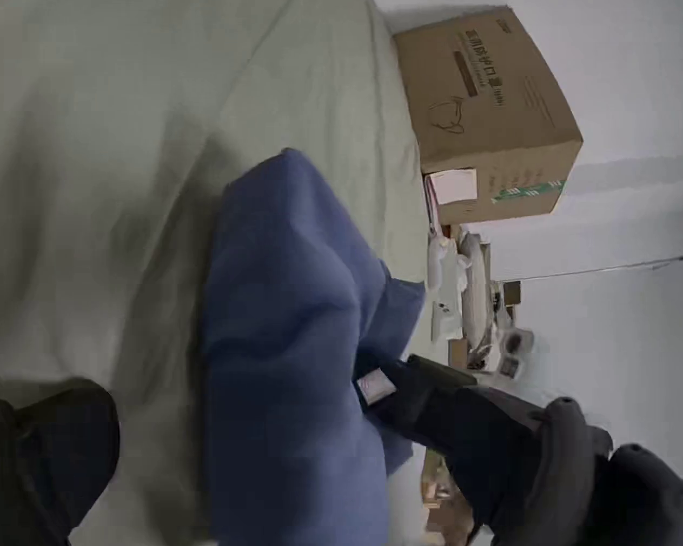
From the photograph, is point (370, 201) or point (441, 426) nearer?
point (441, 426)

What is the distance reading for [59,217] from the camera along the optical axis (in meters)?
0.060

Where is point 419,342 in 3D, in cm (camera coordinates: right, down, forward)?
(14.6, 12.8, 55.7)

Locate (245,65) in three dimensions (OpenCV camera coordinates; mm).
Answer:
(-49, -117, 141)

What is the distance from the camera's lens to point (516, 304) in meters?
2.867

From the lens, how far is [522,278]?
9.065 ft

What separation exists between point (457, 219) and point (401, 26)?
0.772 metres

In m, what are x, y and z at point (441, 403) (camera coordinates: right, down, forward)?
(0.062, 0.077, 0.171)

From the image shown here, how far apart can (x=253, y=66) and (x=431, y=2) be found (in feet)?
3.593

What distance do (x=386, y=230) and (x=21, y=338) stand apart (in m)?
0.352

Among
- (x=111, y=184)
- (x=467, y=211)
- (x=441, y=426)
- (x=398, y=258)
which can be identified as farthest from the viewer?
(x=467, y=211)

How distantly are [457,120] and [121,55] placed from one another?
35.58 inches

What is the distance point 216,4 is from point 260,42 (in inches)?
1.61

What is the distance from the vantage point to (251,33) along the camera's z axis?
0.147 m

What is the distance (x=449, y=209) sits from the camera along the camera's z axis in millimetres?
1092

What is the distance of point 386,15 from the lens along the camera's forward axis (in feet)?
2.761

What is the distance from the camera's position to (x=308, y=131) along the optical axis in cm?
20.1

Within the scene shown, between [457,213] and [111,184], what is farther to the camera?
[457,213]

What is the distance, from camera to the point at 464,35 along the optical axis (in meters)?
0.812

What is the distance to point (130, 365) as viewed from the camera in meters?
0.082

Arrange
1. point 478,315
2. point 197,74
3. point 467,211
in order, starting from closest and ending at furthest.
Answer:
point 197,74 < point 467,211 < point 478,315

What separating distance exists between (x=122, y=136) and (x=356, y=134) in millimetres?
260

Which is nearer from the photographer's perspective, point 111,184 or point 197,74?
point 111,184
